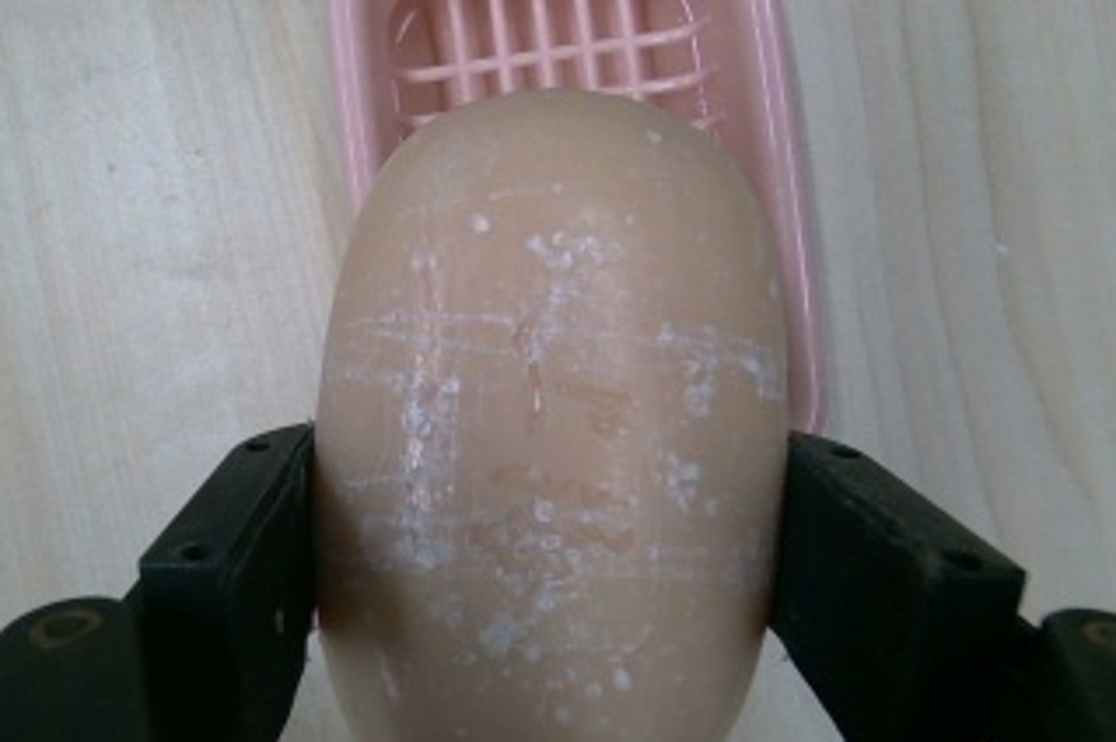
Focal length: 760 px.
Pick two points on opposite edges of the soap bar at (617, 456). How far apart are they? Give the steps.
Actual span ≈ 5.0 cm
Endpoints: (316, 456), (781, 456)
Span in the image = 781 − 316 = 465 px
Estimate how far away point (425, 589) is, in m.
0.077
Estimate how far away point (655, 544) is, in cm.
7.5
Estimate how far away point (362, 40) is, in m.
0.144
